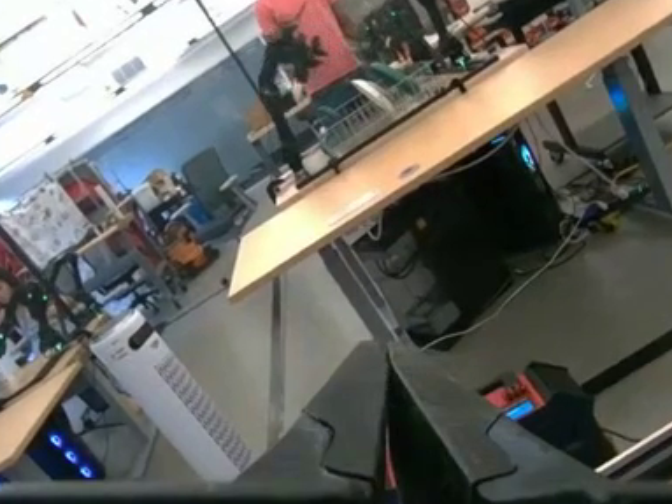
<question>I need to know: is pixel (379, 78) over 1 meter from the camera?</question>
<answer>Yes</answer>
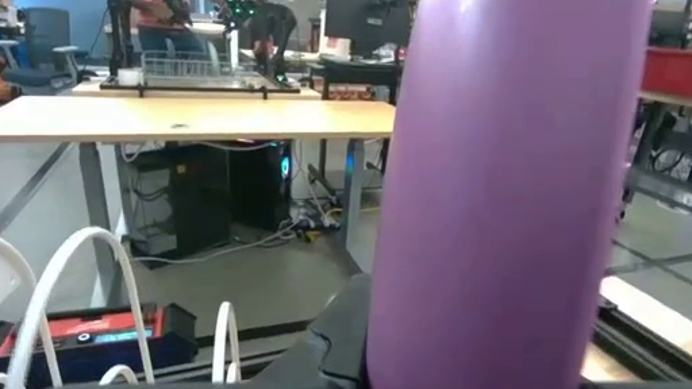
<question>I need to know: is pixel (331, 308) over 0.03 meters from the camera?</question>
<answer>Yes</answer>
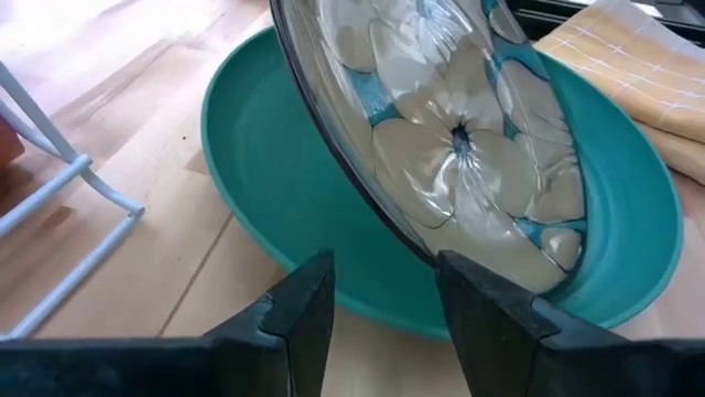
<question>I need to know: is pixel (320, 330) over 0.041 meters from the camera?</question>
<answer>Yes</answer>
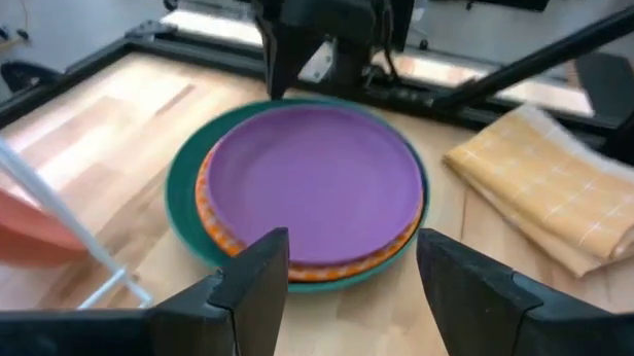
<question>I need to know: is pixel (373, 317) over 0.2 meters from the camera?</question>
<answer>Yes</answer>
